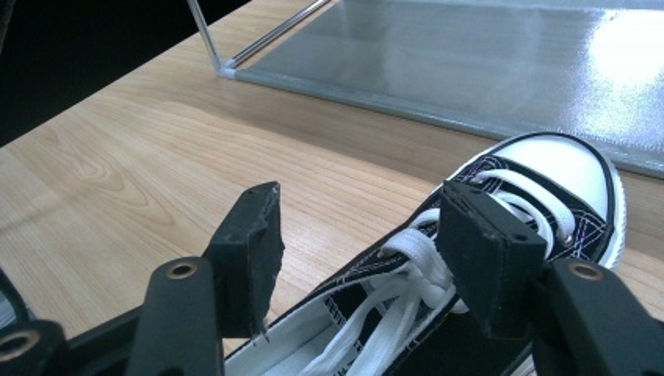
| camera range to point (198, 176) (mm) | 297 |
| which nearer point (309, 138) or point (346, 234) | point (346, 234) |
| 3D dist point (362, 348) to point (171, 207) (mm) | 208 |
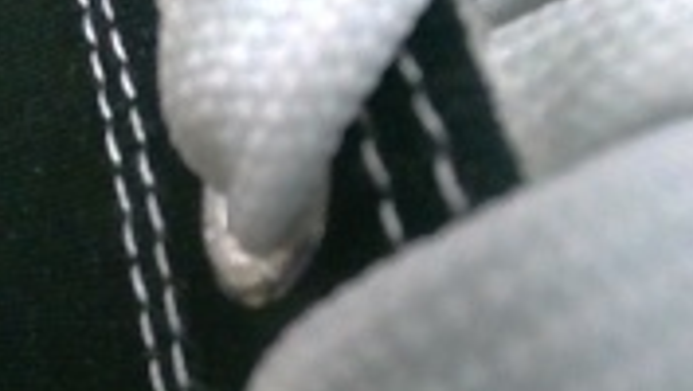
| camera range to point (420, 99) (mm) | 51 |
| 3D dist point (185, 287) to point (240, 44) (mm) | 19 |
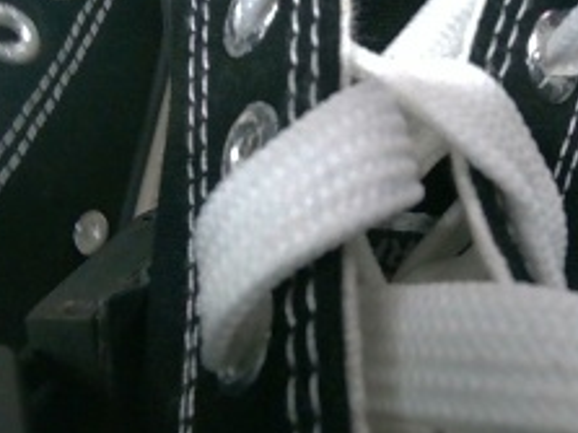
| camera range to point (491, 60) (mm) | 63 |
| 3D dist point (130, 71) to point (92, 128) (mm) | 16 |
